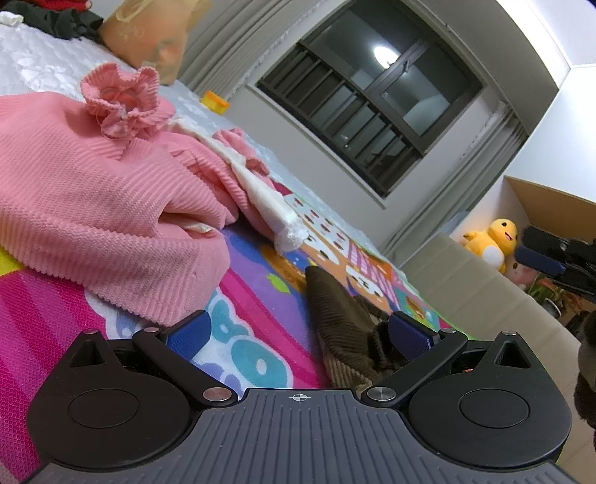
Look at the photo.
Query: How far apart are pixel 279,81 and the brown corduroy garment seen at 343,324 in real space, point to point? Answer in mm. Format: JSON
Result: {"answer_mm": 2231}
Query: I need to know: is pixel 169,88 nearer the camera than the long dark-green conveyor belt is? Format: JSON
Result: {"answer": null}
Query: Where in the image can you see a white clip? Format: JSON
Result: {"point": null}
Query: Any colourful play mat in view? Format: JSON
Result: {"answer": true}
